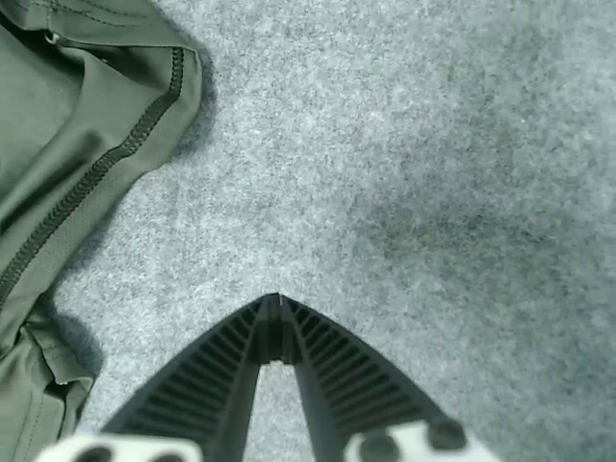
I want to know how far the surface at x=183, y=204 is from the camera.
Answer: 20.1 centimetres
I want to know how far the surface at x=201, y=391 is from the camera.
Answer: 9.1 centimetres
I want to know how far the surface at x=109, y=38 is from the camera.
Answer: 18.8 centimetres
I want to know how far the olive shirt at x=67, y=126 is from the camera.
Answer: 16.7 centimetres
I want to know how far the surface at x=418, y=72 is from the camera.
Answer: 18.9 centimetres
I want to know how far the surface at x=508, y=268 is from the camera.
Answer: 18.5 centimetres
